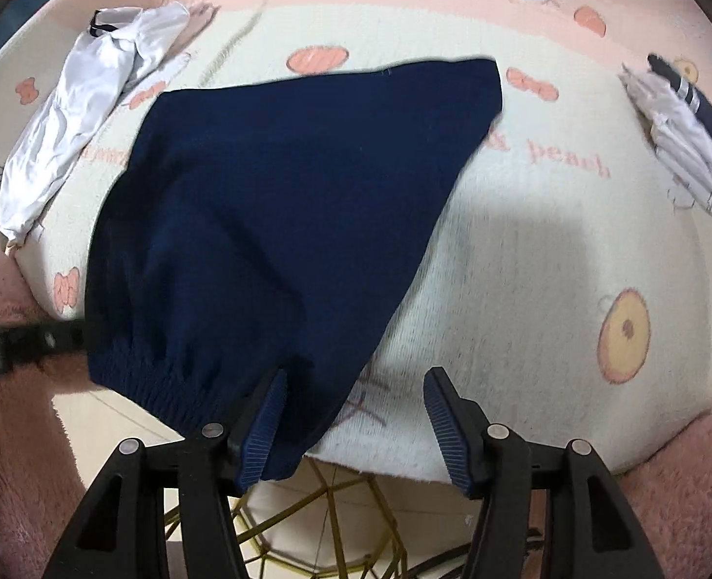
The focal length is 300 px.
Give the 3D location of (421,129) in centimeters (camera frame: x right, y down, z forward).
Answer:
(3.8, -9.3, 15.4)

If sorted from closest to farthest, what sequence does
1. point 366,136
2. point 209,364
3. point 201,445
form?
point 201,445 < point 209,364 < point 366,136

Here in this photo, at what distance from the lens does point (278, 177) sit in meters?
0.138

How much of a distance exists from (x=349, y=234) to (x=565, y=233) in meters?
0.124

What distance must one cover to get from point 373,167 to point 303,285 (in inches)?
2.67

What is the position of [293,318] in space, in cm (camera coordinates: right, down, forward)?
(-2.6, 1.2, 12.3)

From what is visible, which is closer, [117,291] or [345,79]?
[117,291]

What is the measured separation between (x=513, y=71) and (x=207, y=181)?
0.253 metres

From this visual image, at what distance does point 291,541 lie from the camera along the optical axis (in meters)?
0.535

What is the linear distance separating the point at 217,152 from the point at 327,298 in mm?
108

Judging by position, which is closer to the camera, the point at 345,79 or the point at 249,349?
the point at 249,349

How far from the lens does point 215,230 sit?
133mm

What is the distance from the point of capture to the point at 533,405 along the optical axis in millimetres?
118

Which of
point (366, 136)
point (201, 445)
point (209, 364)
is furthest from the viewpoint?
point (366, 136)

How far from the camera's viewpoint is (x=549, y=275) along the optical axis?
0.441ft

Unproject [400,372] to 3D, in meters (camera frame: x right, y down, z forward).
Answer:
(0.020, 0.037, 0.130)

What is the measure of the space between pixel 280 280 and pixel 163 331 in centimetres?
6.6

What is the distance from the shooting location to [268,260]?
0.129 metres

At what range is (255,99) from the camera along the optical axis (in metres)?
0.154

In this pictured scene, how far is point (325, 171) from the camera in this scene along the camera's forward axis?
0.137 metres

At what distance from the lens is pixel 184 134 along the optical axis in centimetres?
15.1

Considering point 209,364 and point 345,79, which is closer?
point 209,364
